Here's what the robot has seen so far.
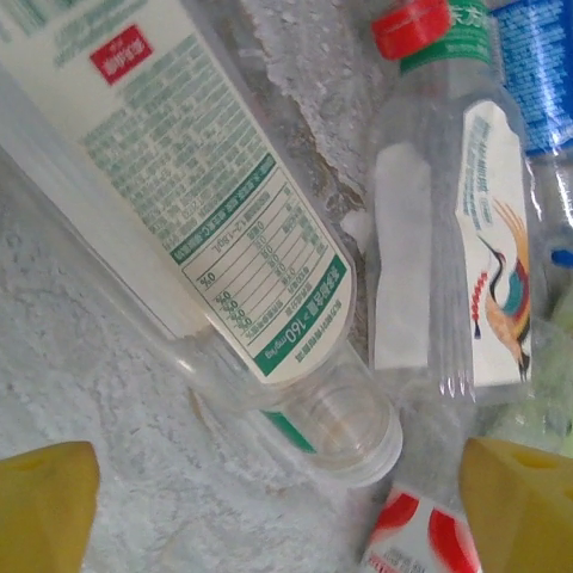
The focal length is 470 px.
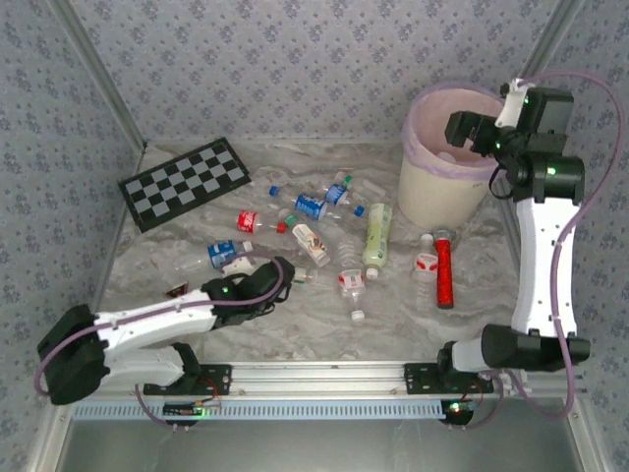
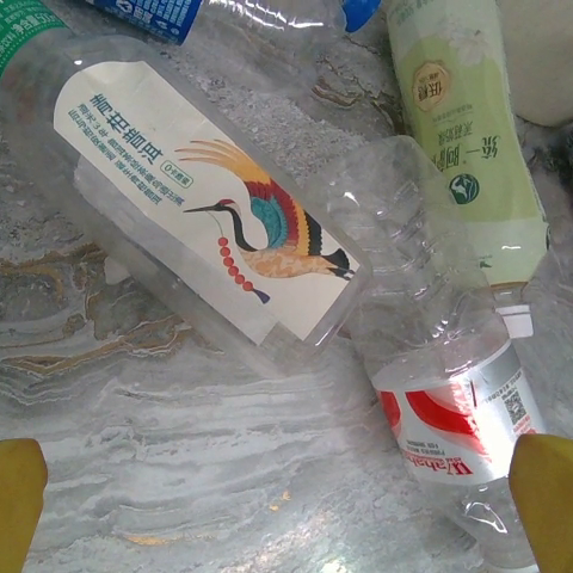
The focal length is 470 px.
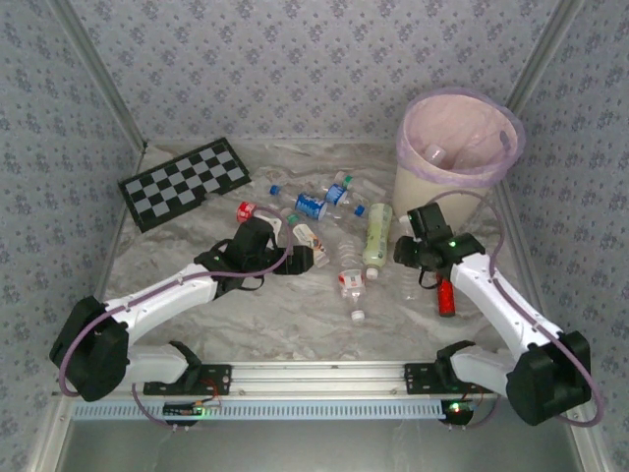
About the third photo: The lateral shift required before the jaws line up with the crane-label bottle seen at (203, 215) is 2.4 cm left.
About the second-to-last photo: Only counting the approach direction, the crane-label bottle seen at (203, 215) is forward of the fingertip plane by 8.4 cm.
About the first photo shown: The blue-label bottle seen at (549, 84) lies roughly 24.1 cm from the fingertips.
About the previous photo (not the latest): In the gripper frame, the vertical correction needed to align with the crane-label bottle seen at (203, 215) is 2.5 cm up.
